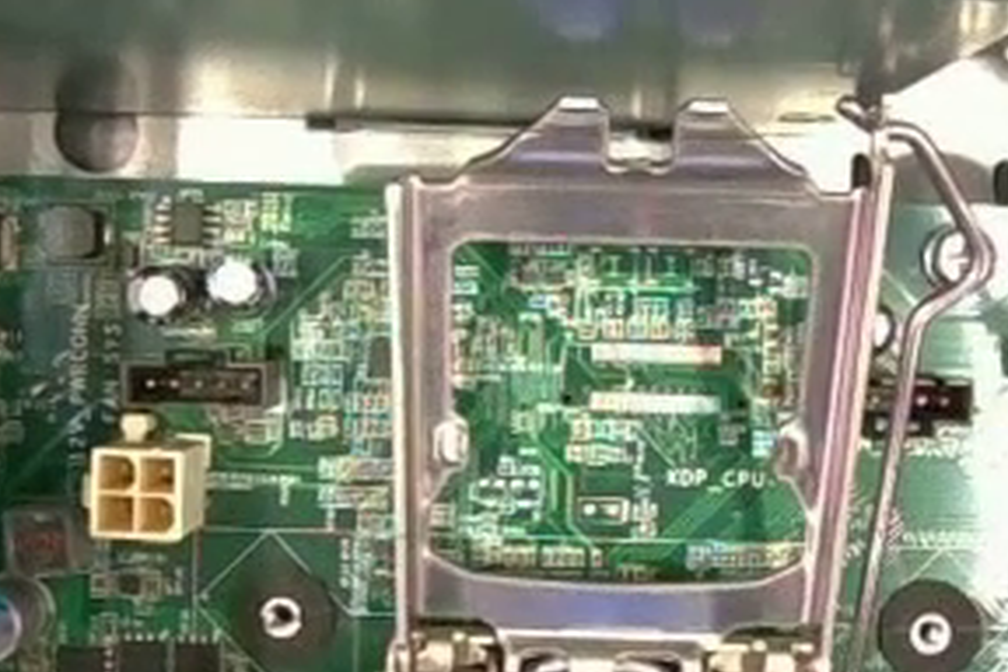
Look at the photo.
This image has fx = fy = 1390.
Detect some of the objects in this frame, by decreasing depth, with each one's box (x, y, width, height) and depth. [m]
- cylindrical capacitor: [206, 256, 67, 56], 0.150 m
- cylindrical capacitor: [126, 266, 74, 60], 0.146 m

